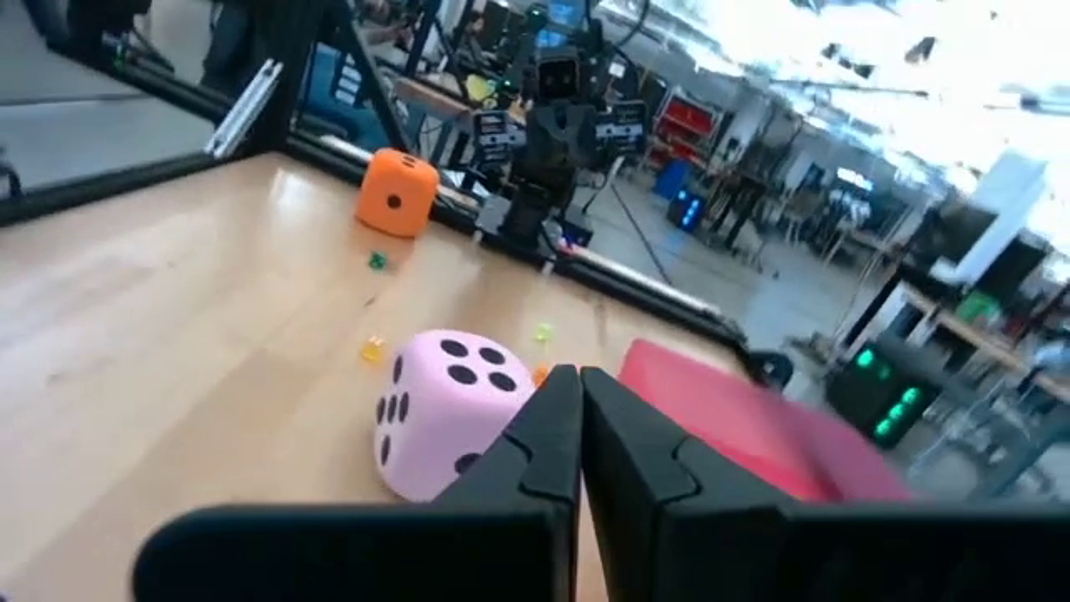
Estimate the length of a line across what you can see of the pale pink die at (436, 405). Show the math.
Real size ≈ 9.9 cm
Endpoints: (380, 467), (495, 343)
Size in pixels = √((495 − 380)² + (467 − 343)²) = 169 px
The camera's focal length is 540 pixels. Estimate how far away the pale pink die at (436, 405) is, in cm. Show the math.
Distance = focal length × real size ÷ size in pixels = 540 × 9.9 ÷ 169 = 31.6 cm
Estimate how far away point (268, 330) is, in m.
0.397
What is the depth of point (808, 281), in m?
4.845
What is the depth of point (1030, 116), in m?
4.055
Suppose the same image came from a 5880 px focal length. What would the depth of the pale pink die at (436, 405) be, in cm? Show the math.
Distance = focal length × real size ÷ size in pixels = 5880 × 9.9 ÷ 169 = 344.4 cm
